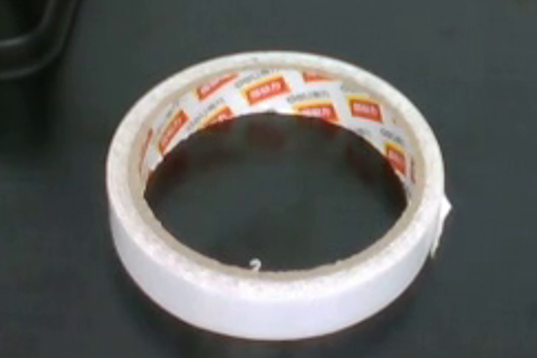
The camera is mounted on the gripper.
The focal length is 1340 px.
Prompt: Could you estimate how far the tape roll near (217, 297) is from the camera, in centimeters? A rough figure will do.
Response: 36 cm

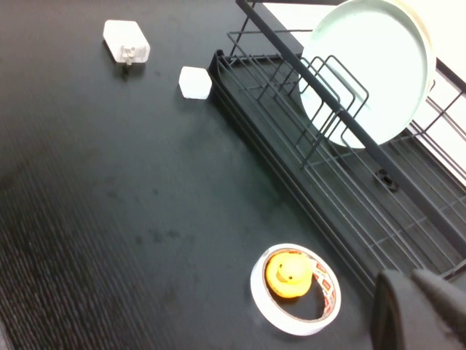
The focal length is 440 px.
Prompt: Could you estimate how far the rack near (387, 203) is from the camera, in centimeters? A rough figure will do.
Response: 60 cm

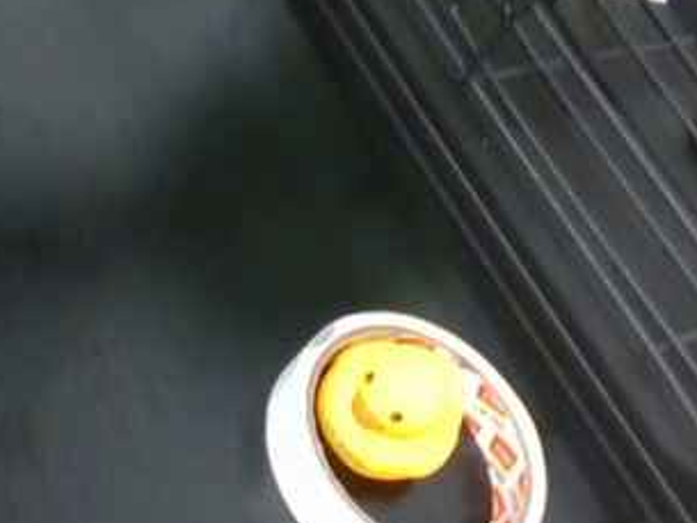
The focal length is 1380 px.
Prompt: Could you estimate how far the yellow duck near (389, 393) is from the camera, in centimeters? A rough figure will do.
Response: 44 cm

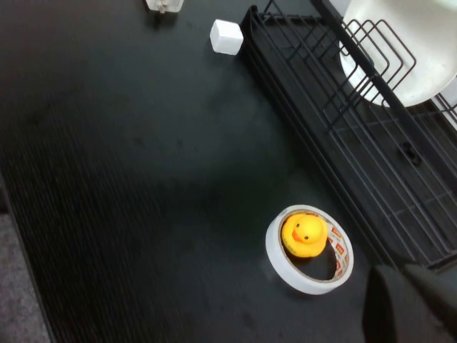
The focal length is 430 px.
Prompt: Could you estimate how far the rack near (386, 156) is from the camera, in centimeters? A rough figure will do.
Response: 59 cm

